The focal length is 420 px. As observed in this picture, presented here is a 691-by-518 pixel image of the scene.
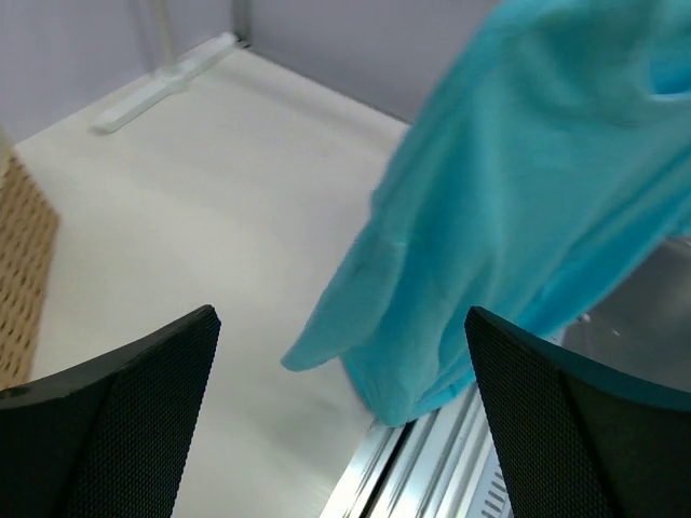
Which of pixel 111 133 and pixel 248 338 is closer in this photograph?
pixel 248 338

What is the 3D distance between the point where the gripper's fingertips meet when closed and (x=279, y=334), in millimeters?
404

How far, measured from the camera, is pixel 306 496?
0.44m

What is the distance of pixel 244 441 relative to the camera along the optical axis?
460 millimetres

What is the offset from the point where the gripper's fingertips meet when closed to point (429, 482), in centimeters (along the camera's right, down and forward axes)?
(9.1, 22.1, 30.8)

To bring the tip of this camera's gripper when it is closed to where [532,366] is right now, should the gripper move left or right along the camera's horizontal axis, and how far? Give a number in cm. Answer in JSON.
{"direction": "right", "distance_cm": 4.4}

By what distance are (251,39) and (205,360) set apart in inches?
40.14

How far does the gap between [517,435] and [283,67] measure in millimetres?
926

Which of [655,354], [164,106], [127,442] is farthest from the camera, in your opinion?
[164,106]

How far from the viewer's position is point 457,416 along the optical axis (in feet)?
1.65

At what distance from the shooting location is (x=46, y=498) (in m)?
0.07

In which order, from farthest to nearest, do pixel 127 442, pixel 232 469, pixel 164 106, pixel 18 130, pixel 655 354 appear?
pixel 164 106
pixel 18 130
pixel 655 354
pixel 232 469
pixel 127 442

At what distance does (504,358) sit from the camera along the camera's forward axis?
0.369ft

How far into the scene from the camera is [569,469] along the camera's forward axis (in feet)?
0.26

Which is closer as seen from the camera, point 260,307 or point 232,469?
point 232,469

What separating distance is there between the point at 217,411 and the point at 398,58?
714 millimetres

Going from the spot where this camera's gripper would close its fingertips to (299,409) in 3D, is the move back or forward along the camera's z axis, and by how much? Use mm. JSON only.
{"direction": "forward", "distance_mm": 338}

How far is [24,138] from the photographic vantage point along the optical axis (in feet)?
2.21

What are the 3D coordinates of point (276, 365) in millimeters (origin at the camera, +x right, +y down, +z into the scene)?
(-86, 125, 514)

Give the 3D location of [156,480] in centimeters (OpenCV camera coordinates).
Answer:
(-4.6, 5.2, 10.0)

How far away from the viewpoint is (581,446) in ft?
0.25

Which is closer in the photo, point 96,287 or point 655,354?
point 96,287

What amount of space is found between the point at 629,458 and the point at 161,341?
0.329 ft

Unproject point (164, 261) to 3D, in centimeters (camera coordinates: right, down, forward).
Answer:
(-25.1, -0.2, 57.7)

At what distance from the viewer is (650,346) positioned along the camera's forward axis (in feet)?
1.94

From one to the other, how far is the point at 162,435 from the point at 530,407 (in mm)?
89
